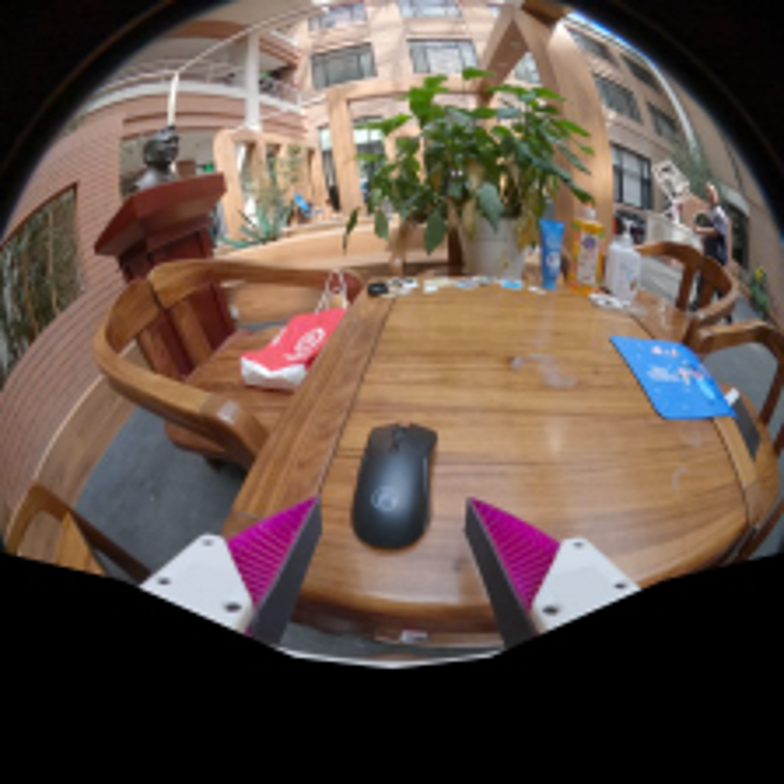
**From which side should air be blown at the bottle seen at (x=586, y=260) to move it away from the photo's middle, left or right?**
Left

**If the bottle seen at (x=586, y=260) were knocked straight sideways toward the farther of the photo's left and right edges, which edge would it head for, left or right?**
Left

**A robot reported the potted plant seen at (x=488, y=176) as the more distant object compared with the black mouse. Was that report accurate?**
Yes

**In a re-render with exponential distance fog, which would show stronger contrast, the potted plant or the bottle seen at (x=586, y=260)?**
The bottle

